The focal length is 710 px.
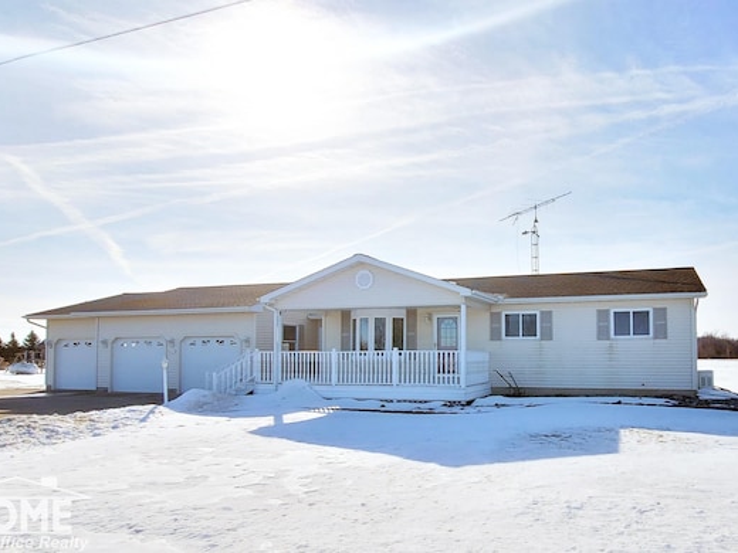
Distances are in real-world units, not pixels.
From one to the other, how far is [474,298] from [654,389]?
222 inches

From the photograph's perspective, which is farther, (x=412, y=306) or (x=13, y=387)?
(x=13, y=387)

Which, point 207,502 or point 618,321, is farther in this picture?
point 618,321

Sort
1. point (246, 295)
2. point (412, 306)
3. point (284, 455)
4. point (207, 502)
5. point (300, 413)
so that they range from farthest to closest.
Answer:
1. point (246, 295)
2. point (412, 306)
3. point (300, 413)
4. point (284, 455)
5. point (207, 502)

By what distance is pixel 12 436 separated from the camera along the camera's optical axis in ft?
40.5

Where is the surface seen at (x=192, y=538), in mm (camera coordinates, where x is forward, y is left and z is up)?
(6213, 1541, -2287)

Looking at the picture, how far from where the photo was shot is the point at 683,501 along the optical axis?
7.18 metres

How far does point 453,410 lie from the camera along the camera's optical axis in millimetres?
17269

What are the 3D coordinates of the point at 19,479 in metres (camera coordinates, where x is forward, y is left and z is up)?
(8.85, 4.32, -2.52)

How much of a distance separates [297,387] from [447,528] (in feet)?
46.7

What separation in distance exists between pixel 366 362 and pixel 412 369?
1448 mm

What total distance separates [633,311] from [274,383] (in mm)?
10740

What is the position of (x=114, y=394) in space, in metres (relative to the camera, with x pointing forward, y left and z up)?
(24.58, 8.76, -4.08)

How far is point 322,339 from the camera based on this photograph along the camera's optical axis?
23593 millimetres

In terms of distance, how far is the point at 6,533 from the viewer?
636cm

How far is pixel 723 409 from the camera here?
16.2 meters

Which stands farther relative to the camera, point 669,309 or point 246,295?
point 246,295

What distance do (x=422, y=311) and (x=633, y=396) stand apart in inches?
266

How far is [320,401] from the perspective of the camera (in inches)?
766

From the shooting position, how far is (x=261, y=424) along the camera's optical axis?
15034 mm

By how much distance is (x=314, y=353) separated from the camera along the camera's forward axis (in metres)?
21.4

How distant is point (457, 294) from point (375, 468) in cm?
1034

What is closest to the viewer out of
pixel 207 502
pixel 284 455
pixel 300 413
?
pixel 207 502
